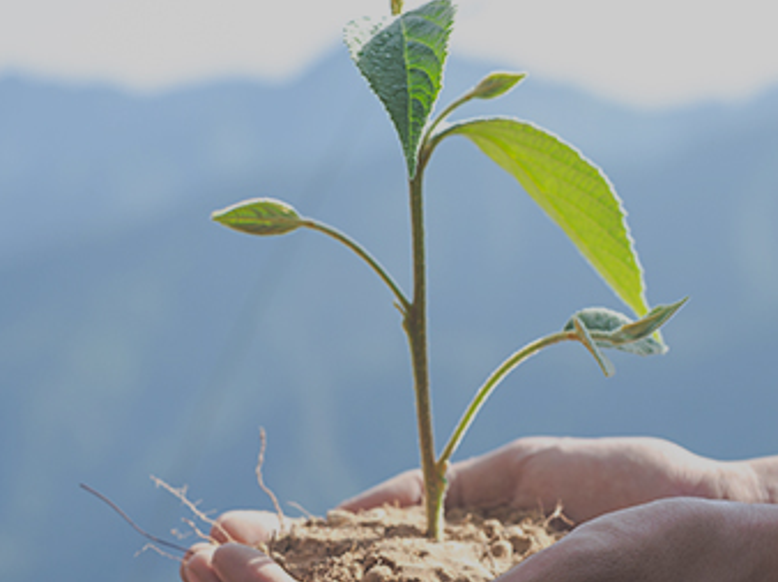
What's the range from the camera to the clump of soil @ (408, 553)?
34.6 centimetres
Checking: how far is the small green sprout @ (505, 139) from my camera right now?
36.5 centimetres
